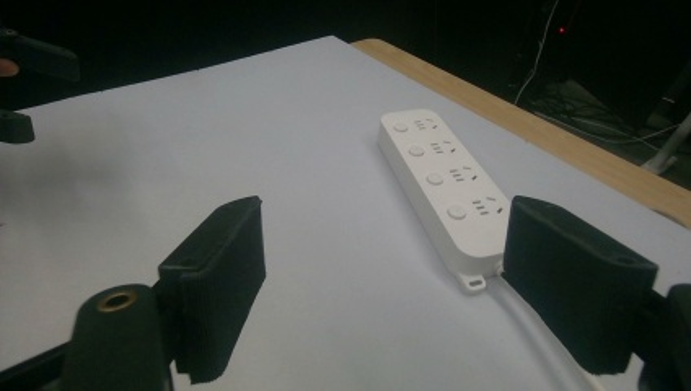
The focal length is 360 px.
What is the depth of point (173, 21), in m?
0.508
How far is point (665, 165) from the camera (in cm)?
138.6
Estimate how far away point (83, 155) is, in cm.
37.2
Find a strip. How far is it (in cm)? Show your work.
Position in the image: (444, 191)
Endpoints: (416, 211), (486, 173)
Size in the image = sqrt((486 - 416)^2 + (211 - 173)^2) = 80 px
True size ≈ 7.3 cm
Distance = focal length * true size / size in the image = 360 * 7.3 / 80 = 32.9 cm
